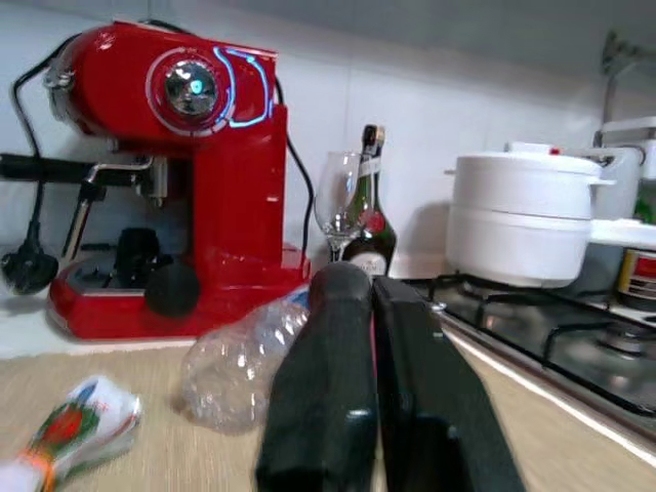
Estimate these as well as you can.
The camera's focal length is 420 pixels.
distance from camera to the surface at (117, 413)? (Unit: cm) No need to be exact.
I'd say 24 cm.
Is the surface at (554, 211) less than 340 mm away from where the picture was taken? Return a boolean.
false
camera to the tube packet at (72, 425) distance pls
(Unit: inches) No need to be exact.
The tube packet at (72, 425) sits about 9 in away.
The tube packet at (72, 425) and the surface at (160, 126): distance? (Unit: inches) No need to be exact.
It comes to 10 in.
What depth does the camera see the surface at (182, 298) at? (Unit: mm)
Its depth is about 393 mm.
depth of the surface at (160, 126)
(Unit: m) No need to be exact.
0.38 m.
